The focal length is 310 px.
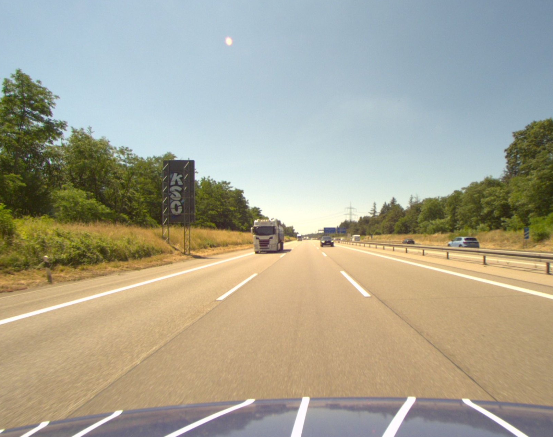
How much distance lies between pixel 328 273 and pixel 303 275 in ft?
4.07

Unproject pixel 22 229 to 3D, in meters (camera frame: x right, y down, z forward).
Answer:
(-12.29, 0.64, 16.56)

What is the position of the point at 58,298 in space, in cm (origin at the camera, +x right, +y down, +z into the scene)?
(-666, 252, 1020)

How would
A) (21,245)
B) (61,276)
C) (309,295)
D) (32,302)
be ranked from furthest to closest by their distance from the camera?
(21,245) → (61,276) → (32,302) → (309,295)

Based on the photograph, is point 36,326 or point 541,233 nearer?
point 36,326

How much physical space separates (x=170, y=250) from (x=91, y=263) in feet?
33.4

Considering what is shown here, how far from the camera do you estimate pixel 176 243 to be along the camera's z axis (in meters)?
31.8

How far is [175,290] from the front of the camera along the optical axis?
10.8 metres

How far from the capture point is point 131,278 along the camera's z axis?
1503 centimetres

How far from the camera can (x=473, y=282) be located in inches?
371

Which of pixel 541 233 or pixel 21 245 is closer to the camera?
pixel 21 245

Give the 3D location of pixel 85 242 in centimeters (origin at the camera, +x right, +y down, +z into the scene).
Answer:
(-1025, 140, 1802)

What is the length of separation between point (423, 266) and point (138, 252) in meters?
18.2

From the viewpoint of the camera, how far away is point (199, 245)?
35.8 meters

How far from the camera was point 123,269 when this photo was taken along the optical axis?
17.9 meters

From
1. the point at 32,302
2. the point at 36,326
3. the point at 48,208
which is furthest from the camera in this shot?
the point at 48,208

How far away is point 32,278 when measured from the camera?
522 inches

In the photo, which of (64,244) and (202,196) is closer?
(64,244)

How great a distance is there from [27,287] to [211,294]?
7.35 meters

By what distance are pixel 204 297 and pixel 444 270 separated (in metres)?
9.99

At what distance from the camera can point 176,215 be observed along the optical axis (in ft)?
102

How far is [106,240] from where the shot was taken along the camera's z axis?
20.6 metres

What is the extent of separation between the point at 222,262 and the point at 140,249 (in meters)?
5.70
